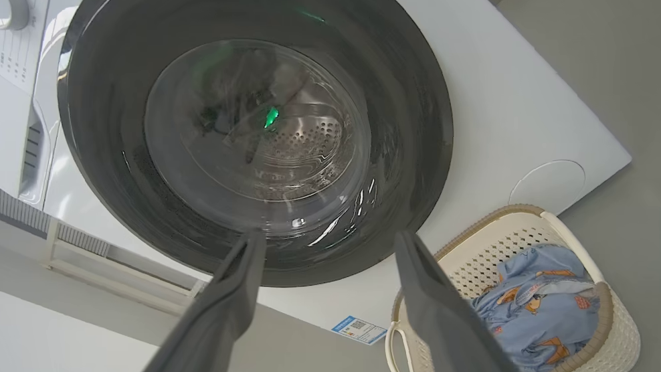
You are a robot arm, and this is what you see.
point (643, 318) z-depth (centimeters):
37.4
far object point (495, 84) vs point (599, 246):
point (599, 246)
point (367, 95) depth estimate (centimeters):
36.1
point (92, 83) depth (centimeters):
33.9
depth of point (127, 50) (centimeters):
32.3
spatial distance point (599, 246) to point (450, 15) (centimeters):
37.0
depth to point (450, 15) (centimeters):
33.4
